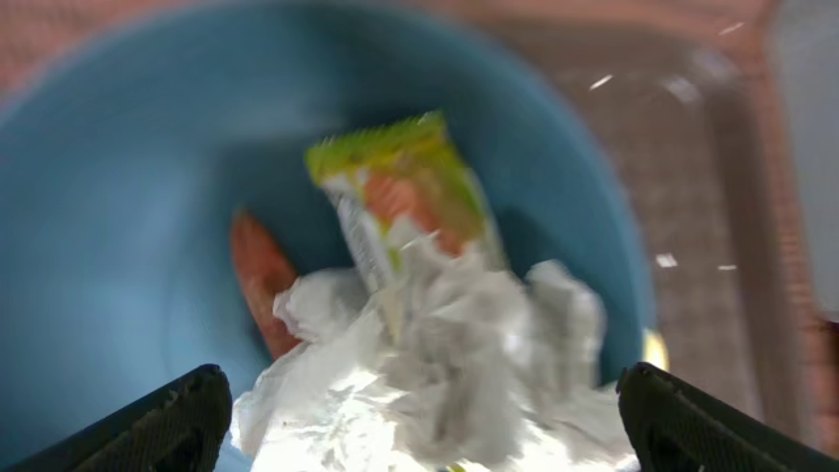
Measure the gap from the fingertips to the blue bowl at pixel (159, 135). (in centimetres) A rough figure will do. 12 centimetres
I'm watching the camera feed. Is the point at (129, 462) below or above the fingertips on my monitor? below
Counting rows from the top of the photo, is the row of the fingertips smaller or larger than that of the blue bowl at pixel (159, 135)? larger
